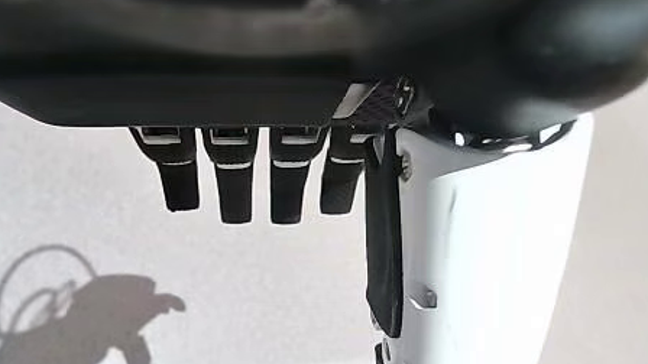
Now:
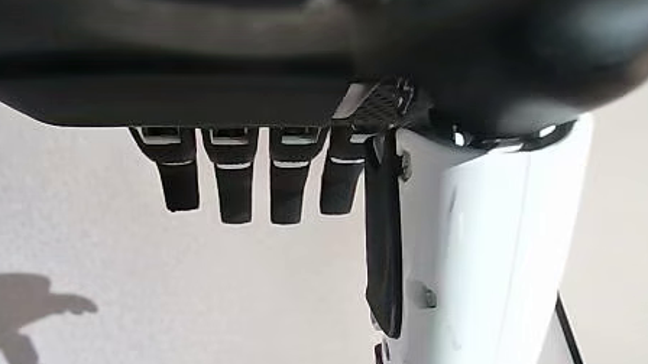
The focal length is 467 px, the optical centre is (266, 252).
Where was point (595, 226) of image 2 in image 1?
out of view
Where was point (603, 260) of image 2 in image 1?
out of view
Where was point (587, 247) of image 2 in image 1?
out of view
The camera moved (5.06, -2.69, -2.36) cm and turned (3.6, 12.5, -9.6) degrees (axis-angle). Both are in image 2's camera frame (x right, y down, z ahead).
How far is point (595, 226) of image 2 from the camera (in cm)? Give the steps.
Match in image 1: out of view, so can't triangulate
Depth ≈ 144.3 cm
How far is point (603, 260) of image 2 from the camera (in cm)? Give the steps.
Match in image 1: out of view, so can't triangulate
Depth ≈ 145.4 cm
